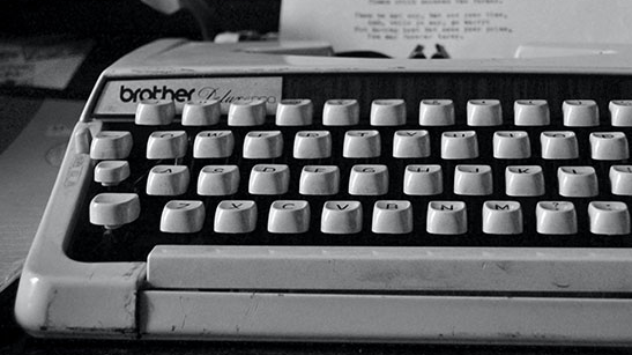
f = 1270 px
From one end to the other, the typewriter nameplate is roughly 8 centimetres.
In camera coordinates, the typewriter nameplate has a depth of 53 centimetres.
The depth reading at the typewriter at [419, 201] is 52 centimetres.
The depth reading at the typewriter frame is 47 centimetres.
